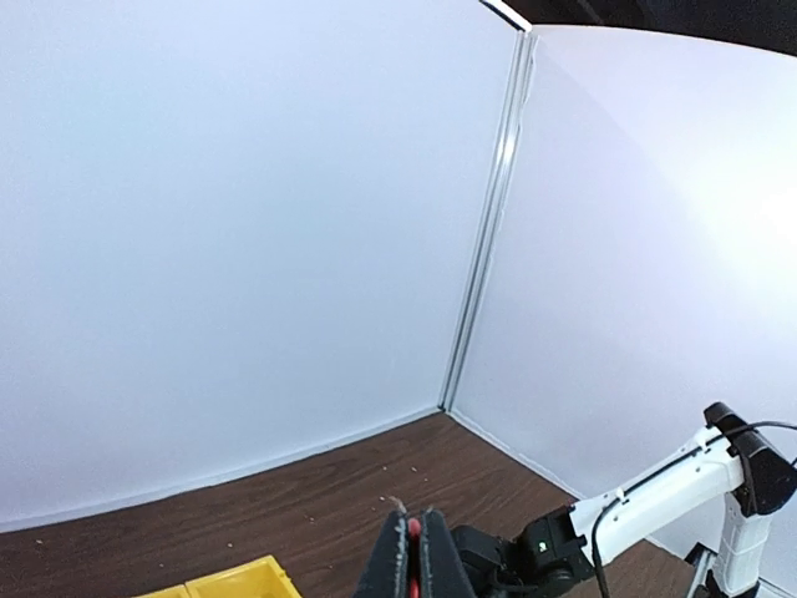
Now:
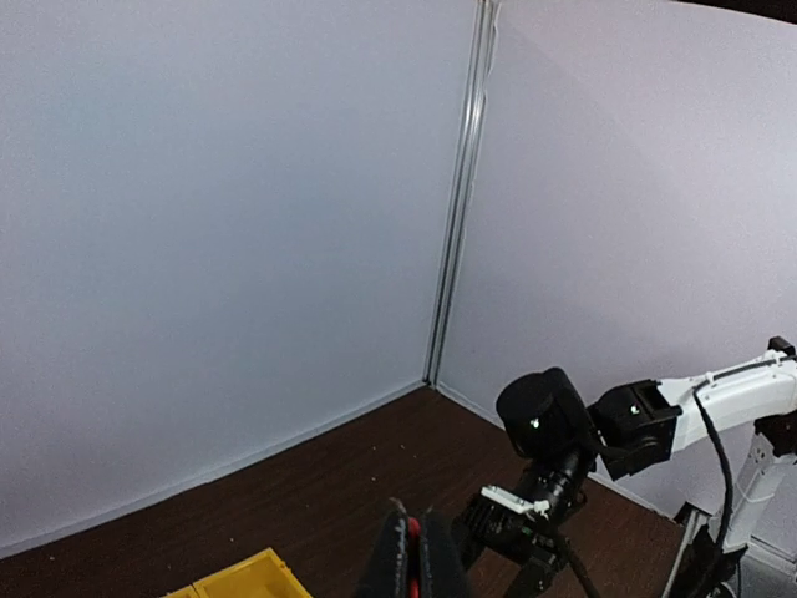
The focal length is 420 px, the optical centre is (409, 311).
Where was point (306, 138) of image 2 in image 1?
[344, 149]
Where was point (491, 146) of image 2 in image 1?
[523, 174]
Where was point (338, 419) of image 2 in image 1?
[349, 436]
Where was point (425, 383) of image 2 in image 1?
[440, 409]
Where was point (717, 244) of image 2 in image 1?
[743, 280]
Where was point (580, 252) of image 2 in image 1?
[606, 283]
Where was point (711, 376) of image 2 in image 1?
moved
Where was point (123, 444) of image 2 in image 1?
[129, 435]
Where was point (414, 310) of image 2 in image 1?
[435, 333]
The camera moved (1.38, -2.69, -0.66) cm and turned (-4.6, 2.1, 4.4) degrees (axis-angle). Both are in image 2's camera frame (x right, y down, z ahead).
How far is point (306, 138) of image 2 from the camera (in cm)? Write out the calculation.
In image 1: (344, 149)
Lens distortion: too large to triangulate
Estimated depth ≈ 61.9 cm
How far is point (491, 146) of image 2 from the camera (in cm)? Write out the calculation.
In image 1: (523, 174)
Lens distortion: too large to triangulate
Estimated depth ≈ 86.3 cm
